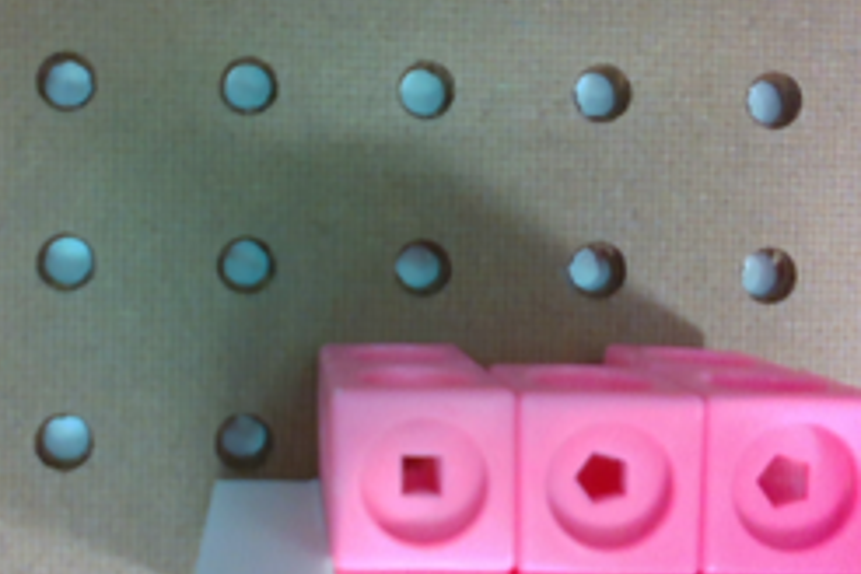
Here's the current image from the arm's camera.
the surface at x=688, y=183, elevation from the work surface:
0.0 centimeters
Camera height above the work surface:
15.3 centimeters
